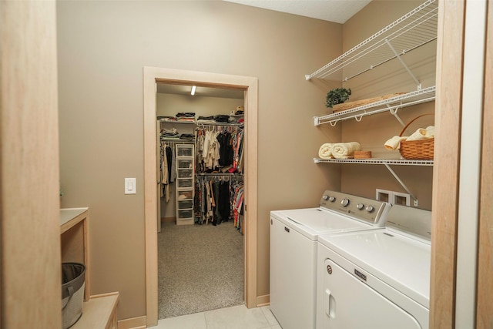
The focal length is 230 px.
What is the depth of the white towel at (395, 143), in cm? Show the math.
Edge pixels: (384, 146), (407, 136)
Actual size ≈ 16.1 cm
Size in the image = √((407 - 384)² + (146 - 136)²) = 25 px
Distance = focal length × actual size / size in the image = 230 × 16.1 / 25 = 148.1 cm
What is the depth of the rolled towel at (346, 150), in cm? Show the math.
Edge pixels: (331, 151), (361, 149)
Actual size ≈ 24.7 cm
Size in the image = √((361 - 331)² + (151 - 149)²) = 30 px
Distance = focal length × actual size / size in the image = 230 × 24.7 / 30 = 189.4 cm
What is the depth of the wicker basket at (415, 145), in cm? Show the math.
Edge pixels: (421, 114), (421, 159)
Actual size ≈ 25.1 cm
Size in the image = 159 - 114 = 45 px
Distance = focal length × actual size / size in the image = 230 × 25.1 / 45 = 128.3 cm
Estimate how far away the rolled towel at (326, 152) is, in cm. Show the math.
Edge pixels: (325, 143), (325, 159)
Actual size ≈ 14.5 cm
Size in the image = 159 - 143 = 16 px
Distance = focal length × actual size / size in the image = 230 × 14.5 / 16 = 208.4 cm
